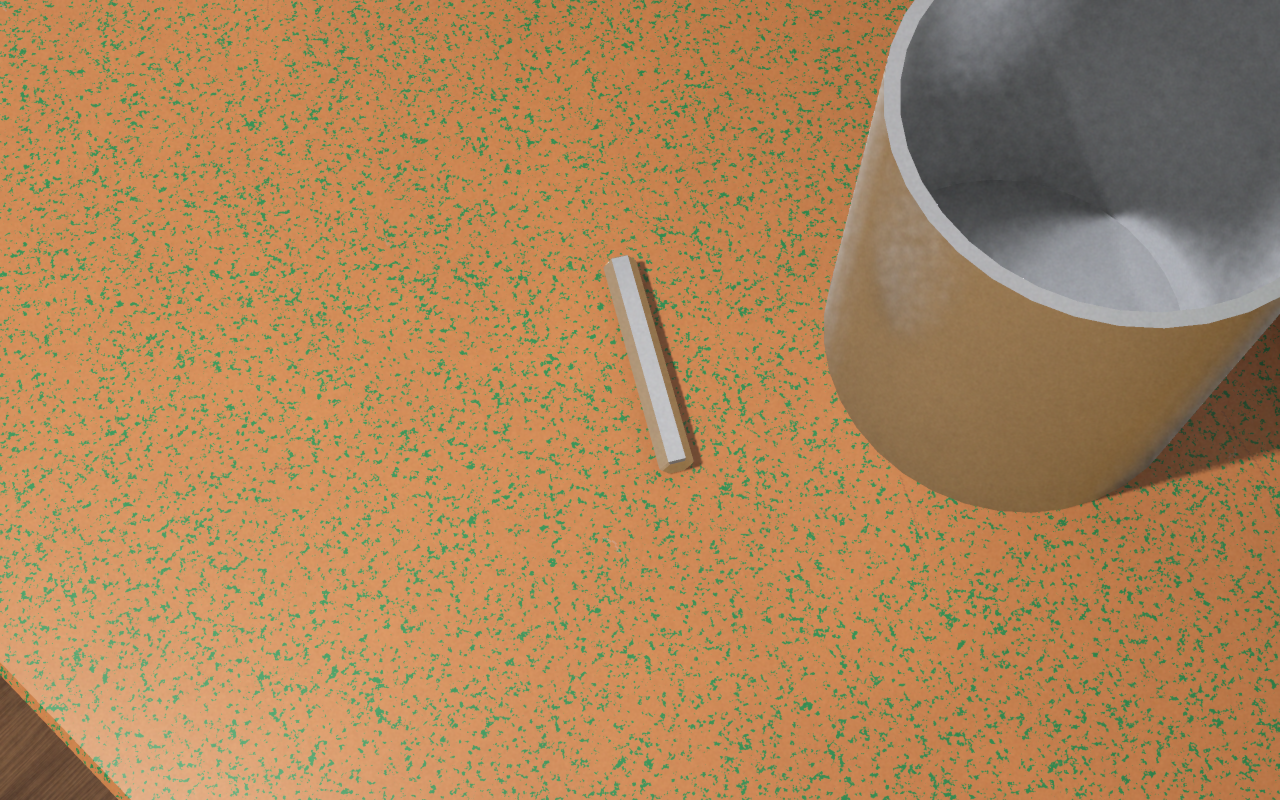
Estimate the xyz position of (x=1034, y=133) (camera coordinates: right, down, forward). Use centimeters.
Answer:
(9.2, -6.2, 36.7)

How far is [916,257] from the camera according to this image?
28.9 centimetres

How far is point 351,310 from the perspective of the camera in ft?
1.24

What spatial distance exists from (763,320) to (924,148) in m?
0.06

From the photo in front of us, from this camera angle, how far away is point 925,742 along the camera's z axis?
0.34 meters

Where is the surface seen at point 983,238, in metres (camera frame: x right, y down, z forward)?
(0.083, -0.039, 0.381)

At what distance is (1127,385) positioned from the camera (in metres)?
0.29

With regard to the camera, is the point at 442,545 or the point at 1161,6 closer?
the point at 1161,6

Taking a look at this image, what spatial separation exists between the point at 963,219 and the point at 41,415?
0.22 meters

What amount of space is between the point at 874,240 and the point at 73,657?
0.634ft

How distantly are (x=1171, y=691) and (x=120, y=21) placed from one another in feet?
1.00

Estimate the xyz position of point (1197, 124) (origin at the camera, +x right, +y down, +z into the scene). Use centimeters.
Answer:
(11.9, -5.9, 33.7)

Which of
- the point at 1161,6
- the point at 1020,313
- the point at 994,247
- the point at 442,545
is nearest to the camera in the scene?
the point at 1020,313

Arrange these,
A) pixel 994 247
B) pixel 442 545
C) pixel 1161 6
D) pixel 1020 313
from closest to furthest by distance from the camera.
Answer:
pixel 1020 313
pixel 1161 6
pixel 442 545
pixel 994 247

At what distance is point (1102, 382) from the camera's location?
291 millimetres

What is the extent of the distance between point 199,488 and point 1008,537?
183 millimetres

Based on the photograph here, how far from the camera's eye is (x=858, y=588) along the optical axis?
0.35 meters

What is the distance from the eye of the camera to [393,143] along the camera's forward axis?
0.40 meters

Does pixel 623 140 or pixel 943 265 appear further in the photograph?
pixel 623 140

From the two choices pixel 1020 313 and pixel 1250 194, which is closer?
pixel 1020 313

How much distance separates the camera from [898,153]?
0.925ft

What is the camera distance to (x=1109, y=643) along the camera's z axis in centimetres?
34.6

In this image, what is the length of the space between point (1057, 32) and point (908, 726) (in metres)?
0.15
